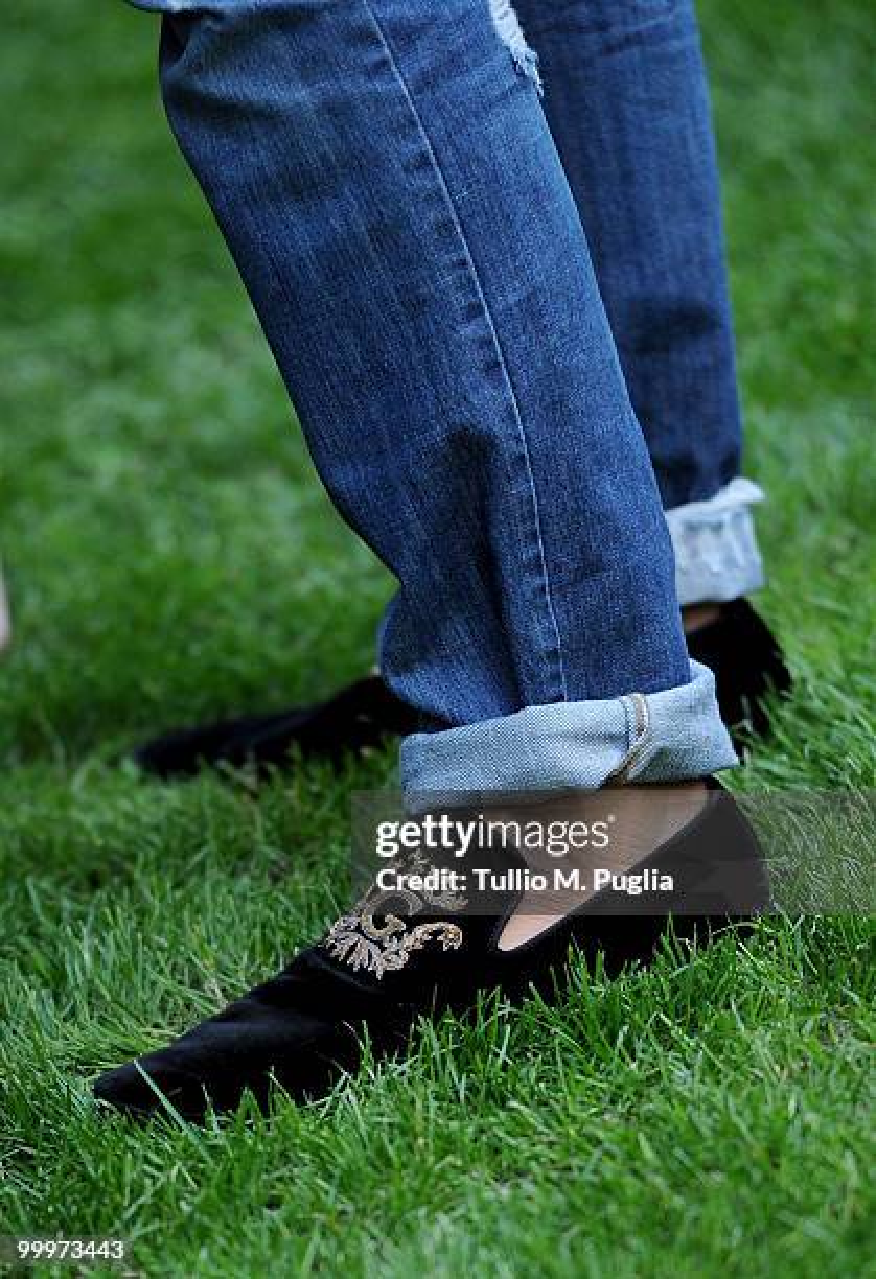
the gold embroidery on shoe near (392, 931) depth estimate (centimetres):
108.5
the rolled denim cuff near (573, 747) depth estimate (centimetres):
105.3
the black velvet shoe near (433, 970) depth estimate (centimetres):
108.0
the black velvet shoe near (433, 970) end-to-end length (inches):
11.2
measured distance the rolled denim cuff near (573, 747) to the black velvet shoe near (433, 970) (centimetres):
11.1
